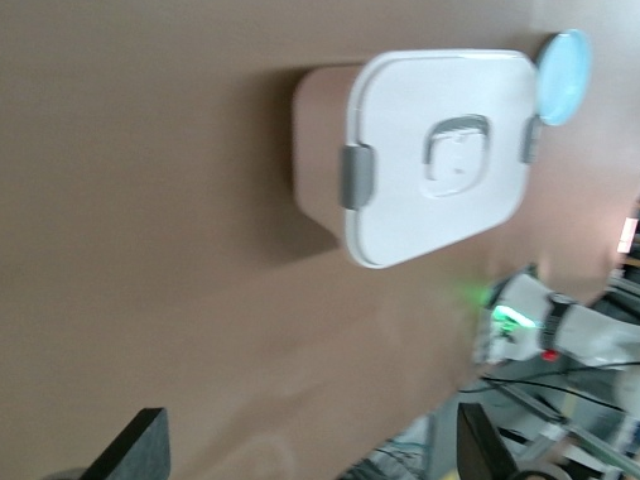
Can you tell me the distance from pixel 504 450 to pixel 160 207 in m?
0.485

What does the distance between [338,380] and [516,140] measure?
18.79 inches

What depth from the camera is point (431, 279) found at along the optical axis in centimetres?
89.7

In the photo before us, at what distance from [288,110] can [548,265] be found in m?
0.882

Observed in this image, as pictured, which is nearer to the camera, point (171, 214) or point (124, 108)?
point (124, 108)

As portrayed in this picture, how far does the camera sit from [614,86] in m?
1.103

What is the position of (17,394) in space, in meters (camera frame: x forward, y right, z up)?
(0.517, -0.309, -0.158)

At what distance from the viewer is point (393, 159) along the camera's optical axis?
20.28 inches

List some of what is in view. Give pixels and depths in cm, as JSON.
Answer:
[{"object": "box", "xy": [439, 156], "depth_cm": 55.6}, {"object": "light blue plate", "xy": [563, 75], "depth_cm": 93.7}]

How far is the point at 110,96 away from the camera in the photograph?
47.6cm

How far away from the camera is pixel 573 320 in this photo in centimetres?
95.3

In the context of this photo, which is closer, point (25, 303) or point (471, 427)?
point (471, 427)

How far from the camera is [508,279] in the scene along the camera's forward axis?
3.538 ft

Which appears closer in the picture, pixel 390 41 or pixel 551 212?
pixel 390 41

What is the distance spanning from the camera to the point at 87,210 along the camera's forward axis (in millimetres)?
498

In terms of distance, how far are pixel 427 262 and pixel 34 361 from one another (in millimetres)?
609

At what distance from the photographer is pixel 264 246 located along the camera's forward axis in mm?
644

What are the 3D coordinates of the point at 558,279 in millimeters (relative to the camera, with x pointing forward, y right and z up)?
(1259, 631, -105)
